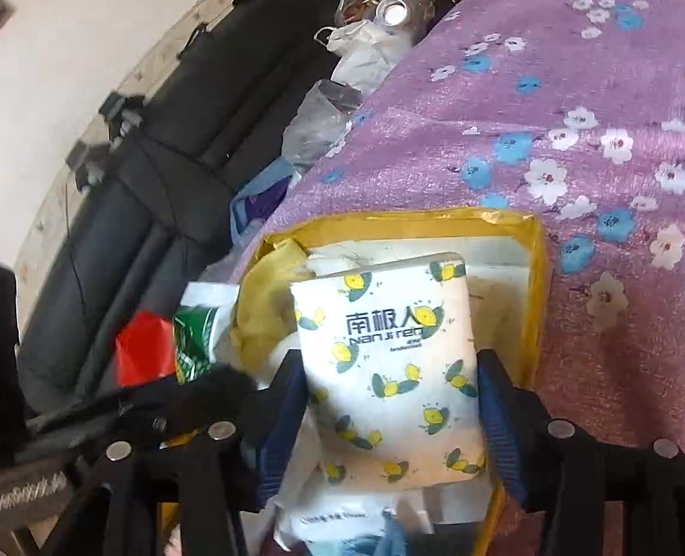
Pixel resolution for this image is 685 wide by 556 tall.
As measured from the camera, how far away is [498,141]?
17.9 centimetres

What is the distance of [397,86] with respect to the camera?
295mm

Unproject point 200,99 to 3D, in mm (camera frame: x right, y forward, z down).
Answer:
(-433, 944, -512)

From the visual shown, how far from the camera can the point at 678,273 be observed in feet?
0.38

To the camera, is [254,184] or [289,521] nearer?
[289,521]

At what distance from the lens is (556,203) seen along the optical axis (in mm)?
168

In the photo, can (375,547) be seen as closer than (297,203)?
Yes

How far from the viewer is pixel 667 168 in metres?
0.13

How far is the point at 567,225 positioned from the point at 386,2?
93.2 cm

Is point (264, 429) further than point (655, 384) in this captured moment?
No

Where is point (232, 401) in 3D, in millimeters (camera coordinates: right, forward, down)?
(-44, 136, 48)

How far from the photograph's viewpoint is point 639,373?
4.45 inches

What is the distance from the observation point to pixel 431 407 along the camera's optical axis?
10.6cm

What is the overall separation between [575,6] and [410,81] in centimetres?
18.4

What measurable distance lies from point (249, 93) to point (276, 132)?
0.528 ft

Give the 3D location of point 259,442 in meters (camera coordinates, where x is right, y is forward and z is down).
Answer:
(-0.020, 0.077, 0.037)

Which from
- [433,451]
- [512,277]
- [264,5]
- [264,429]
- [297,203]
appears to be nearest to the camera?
[264,429]

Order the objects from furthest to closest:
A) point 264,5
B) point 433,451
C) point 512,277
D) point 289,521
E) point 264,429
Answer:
point 264,5, point 512,277, point 289,521, point 433,451, point 264,429

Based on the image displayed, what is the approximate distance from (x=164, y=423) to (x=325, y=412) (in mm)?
63

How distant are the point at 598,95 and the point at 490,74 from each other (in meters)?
0.09

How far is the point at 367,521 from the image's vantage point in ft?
0.38

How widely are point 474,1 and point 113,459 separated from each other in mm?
466

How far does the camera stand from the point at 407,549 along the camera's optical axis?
3.92 inches
